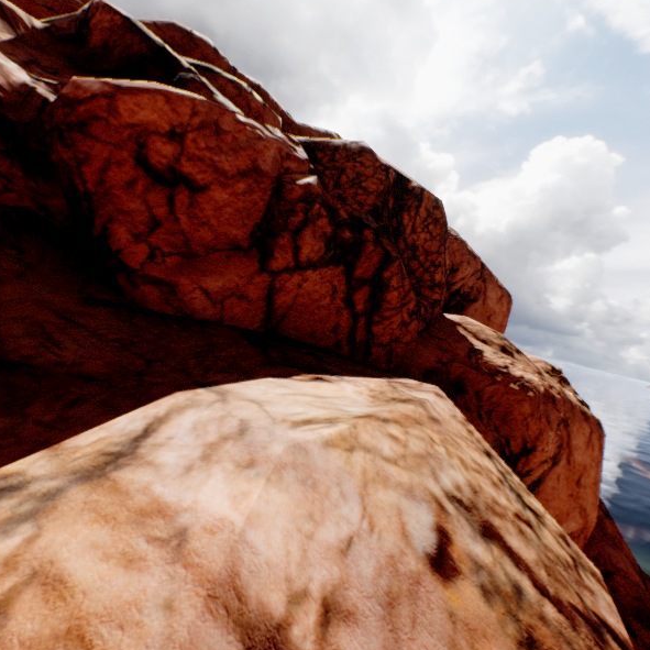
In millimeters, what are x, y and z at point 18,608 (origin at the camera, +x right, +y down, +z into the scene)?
(-1827, 1686, 2114)

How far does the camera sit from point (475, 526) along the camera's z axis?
395cm

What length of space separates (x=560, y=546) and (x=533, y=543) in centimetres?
96

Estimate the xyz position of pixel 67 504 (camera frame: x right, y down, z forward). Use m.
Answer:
(-2.11, 1.46, 2.90)

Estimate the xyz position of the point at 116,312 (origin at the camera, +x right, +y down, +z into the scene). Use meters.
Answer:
(-4.58, -0.28, 7.69)

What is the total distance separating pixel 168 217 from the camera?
9140 millimetres

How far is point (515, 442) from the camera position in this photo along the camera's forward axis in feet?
46.1

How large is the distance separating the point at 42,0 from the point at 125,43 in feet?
29.7

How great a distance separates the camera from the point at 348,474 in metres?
3.71

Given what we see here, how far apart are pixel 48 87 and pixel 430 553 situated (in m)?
15.4

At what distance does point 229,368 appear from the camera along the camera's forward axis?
6.62 m

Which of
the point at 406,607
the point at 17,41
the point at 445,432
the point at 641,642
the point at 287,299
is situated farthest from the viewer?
the point at 641,642

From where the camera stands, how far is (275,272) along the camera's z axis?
10.0 m

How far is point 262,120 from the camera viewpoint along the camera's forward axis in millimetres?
21718

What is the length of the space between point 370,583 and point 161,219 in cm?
913

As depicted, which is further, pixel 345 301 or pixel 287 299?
pixel 345 301

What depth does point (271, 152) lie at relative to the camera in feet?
34.4

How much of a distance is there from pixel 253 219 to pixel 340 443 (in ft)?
25.5

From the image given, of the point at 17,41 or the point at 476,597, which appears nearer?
the point at 476,597

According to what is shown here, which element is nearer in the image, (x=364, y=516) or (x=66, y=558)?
(x=66, y=558)

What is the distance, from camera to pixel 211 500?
292 centimetres

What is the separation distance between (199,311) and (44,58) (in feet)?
41.8

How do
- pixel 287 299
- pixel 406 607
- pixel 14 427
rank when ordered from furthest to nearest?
pixel 287 299 > pixel 14 427 > pixel 406 607
